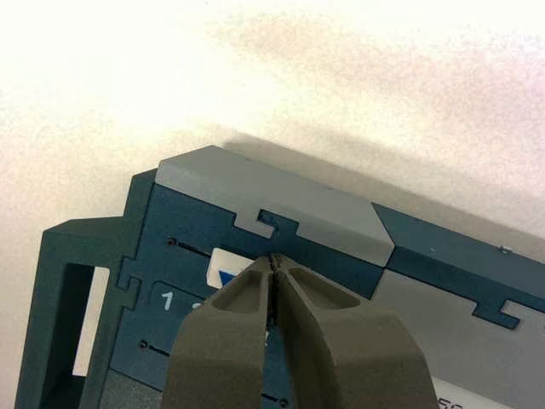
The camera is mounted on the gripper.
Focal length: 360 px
Question: How far into the scene is the surface at (461, 333), counting from the camera (centimeters)?
Answer: around 14.4 centimetres

Question: camera to the surface at (407, 148) distance pls
Give it in centimeters.
Answer: around 21.3 centimetres

Question: Guess how far the surface at (129, 381) is from the lens. Give it in centimeters.
Answer: around 17.0 centimetres

Question: Which one is more distant from the lens: the surface at (67, 291) or the surface at (8, 255)?
Answer: the surface at (8, 255)

